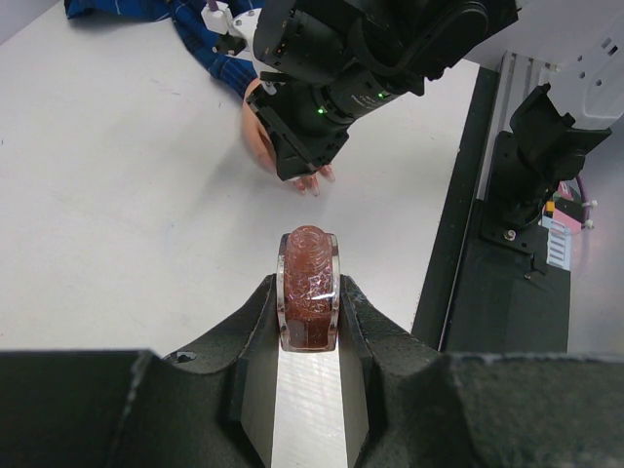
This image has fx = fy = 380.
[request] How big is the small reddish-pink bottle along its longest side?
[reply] 46 mm.
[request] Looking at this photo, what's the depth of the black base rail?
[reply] Maybe 464 mm.
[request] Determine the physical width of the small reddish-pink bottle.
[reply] About 20 mm across.
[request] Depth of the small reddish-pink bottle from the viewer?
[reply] Approximately 124 mm.
